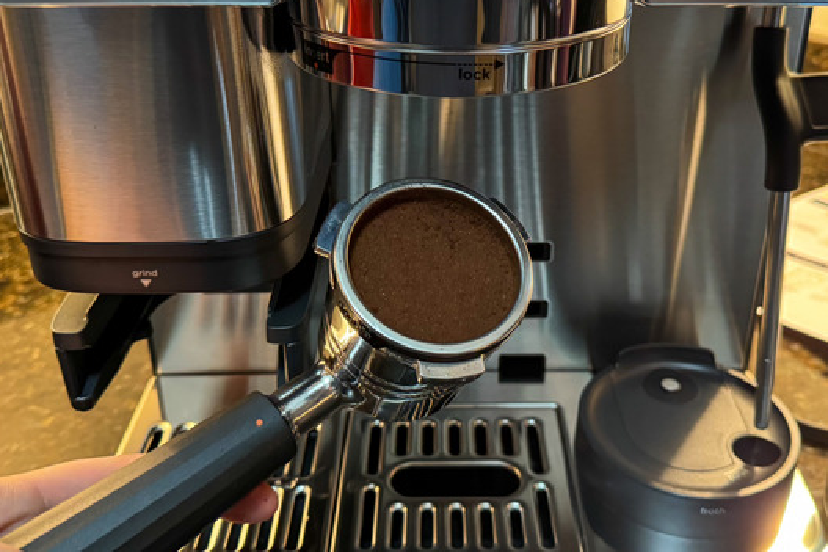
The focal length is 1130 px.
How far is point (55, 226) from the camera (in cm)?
39.9
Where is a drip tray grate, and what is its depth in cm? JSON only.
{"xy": [457, 483], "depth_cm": 49.8}
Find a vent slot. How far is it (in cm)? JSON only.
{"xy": [455, 480], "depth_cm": 49.8}
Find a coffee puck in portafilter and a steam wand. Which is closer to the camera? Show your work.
Coffee puck in portafilter: at (433, 268), depth ≈ 40.0 cm
Steam wand: at (783, 170), depth ≈ 45.2 cm
Comparison: 40.0 < 45.2
Closer: coffee puck in portafilter
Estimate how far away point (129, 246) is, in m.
0.401
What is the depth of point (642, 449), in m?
0.465
